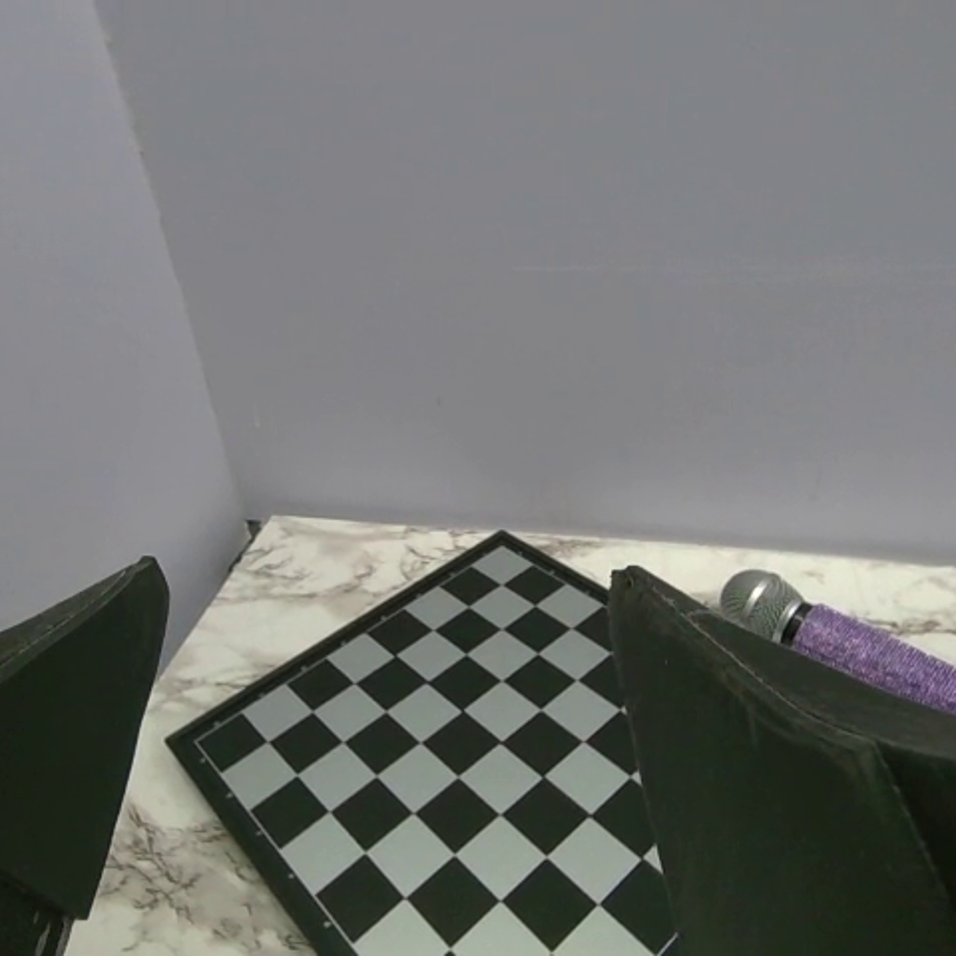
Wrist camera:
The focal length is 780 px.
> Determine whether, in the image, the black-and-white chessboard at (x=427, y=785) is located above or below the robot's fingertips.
Below.
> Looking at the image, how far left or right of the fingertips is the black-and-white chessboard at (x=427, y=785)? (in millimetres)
12mm right.
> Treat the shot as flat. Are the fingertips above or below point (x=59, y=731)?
Above.
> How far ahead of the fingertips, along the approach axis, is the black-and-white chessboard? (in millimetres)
82mm.
